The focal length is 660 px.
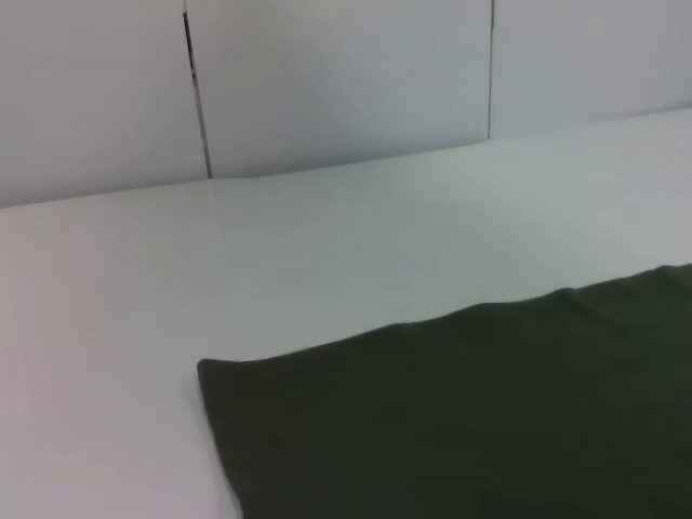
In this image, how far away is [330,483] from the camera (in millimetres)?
323

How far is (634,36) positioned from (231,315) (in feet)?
2.45

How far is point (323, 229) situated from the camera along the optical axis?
653mm

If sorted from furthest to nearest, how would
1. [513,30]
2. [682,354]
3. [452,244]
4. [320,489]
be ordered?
[513,30] > [452,244] > [682,354] > [320,489]

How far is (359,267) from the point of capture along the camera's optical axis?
22.09 inches

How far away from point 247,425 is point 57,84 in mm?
539

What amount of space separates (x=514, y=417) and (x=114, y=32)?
0.61 m

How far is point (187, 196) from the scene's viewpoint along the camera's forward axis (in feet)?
2.58

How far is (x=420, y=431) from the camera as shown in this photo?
0.36 metres

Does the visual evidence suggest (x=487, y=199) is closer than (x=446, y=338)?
No

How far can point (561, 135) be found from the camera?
911 mm

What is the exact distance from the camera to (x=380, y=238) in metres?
0.62

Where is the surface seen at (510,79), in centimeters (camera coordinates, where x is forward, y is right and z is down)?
(88.2, 22.9, -24.6)

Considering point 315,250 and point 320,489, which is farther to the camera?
point 315,250

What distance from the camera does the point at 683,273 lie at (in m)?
0.51

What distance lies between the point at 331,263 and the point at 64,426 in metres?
0.26

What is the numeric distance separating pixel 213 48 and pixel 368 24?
188 mm

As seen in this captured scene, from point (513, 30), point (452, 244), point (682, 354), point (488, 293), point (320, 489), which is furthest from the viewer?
point (513, 30)

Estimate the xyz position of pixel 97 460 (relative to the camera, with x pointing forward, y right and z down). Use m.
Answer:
(0.353, -0.128, 0.105)

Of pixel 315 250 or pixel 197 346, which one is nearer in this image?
pixel 197 346

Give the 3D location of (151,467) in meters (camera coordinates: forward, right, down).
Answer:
(0.345, -0.097, 0.106)

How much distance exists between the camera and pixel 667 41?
0.96m

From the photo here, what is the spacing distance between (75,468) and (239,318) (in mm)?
171
